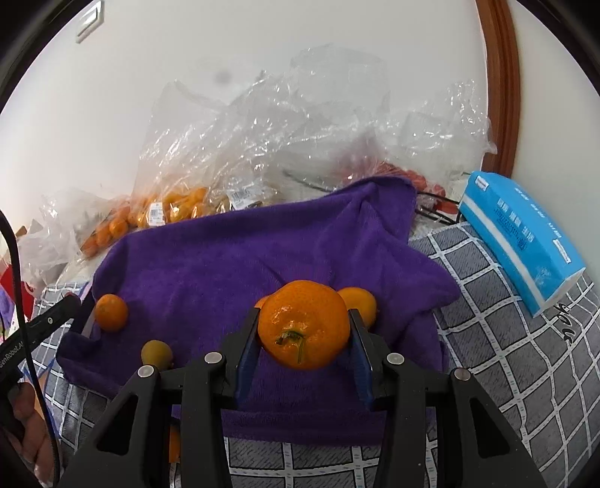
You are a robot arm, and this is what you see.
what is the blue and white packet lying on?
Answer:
the grey checked cloth
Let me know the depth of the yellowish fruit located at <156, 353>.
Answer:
136 mm
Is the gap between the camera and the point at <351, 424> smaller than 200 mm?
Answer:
Yes
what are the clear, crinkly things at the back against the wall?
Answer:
plastic bags
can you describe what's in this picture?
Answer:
a black gripper is holding an orange citrus fruit over a purple cloth with more fruit on it, with clear plastic bags of fruit behind and a blue and white packet off to the right on a grey checked cloth.
